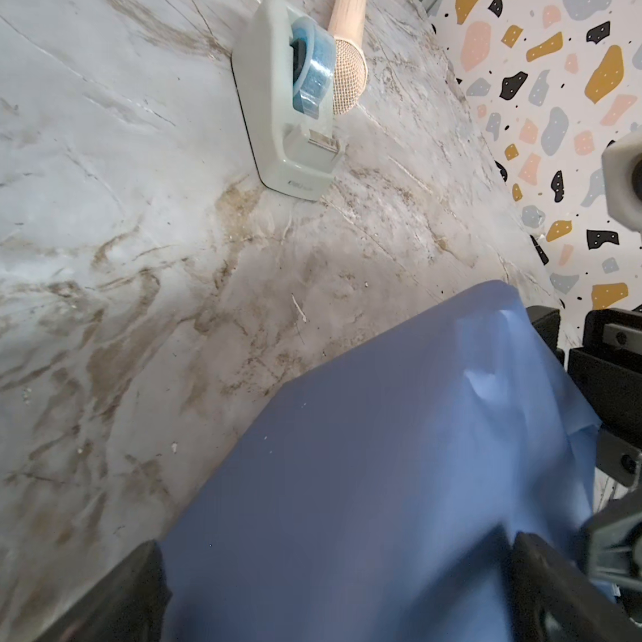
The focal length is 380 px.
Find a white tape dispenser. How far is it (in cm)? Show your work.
Location: (285, 50)
Edge pixels: (240, 101), (332, 94)
Size in the image = sqrt((332 - 240)^2 + (101 - 94)^2) = 92 px
Physical size ≈ 6.5 cm
Distance from the camera = focal length * physical size / size in the image = 380 * 6.5 / 92 = 26.8 cm
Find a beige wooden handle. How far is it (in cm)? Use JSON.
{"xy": [342, 22], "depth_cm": 34.6}
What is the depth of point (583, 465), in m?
0.13
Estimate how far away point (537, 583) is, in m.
0.08
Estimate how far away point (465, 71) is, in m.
0.65
